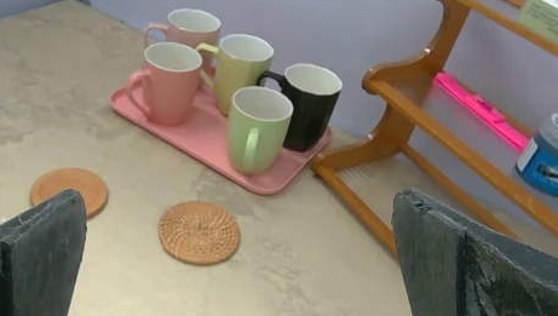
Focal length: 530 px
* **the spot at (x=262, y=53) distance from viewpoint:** 0.79 meters.
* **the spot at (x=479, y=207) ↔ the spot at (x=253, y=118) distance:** 0.35 meters.
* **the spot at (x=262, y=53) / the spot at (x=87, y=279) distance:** 0.42 meters.
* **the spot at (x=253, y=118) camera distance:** 0.65 meters.
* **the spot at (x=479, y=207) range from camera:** 0.76 meters.
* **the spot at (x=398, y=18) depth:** 0.78 meters.
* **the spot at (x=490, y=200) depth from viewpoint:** 0.81 meters.
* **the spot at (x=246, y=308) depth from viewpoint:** 0.56 meters.
